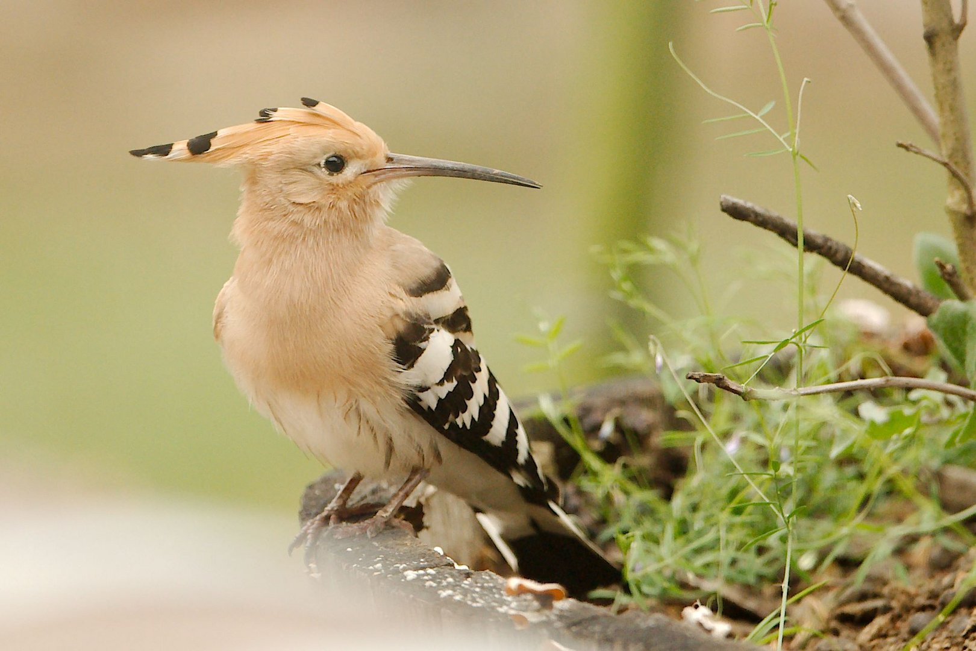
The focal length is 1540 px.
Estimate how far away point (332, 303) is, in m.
0.512
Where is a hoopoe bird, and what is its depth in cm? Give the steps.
Pixel: (372, 336)
Edges: (235, 129), (571, 589)
Apparent size = √((571 − 235)² + (589 − 129)²) = 570 px
True size ≈ 19.3 cm
Distance from the camera = focal length × true size ÷ apparent size = 1540 × 19.3 ÷ 570 = 52.1 cm
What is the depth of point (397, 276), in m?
0.523
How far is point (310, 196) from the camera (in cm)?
52.0
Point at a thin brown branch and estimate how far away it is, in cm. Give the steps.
Pixel: (835, 255)
Edges: (722, 196), (937, 307)
Apparent size = √((937 − 722)² + (307 − 196)²) = 242 px
True size ≈ 7.5 cm
Distance from the camera = focal length × true size ÷ apparent size = 1540 × 7.5 ÷ 242 = 47.7 cm
